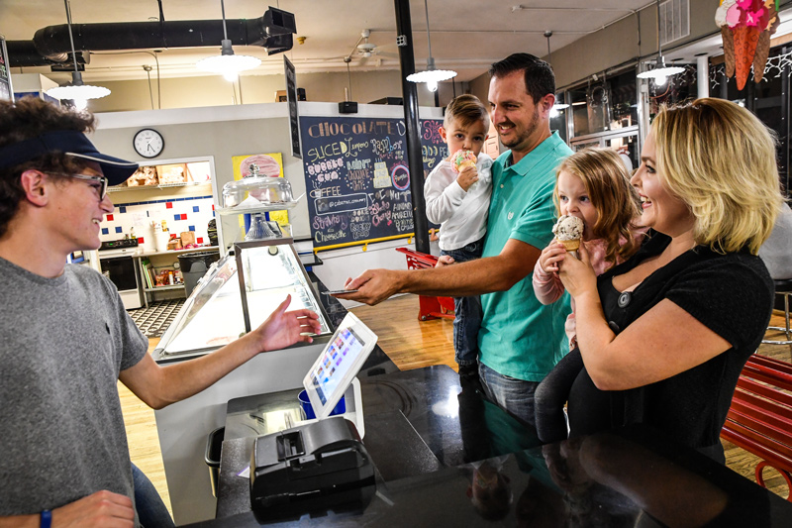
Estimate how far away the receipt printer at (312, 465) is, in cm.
103.4
